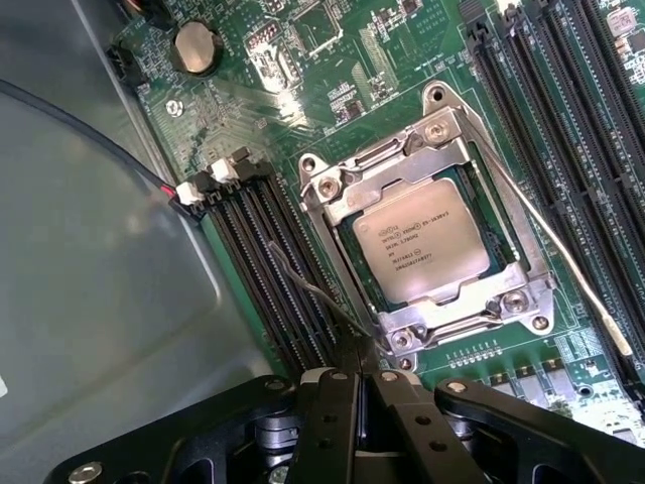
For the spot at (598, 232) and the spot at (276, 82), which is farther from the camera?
spot at (276, 82)
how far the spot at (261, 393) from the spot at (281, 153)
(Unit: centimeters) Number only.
10.5
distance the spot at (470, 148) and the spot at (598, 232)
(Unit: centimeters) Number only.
5.3
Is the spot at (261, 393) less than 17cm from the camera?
Yes
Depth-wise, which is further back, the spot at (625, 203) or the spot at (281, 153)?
spot at (281, 153)
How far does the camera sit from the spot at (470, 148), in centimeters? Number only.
14.2
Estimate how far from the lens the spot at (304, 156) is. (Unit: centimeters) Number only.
16.8
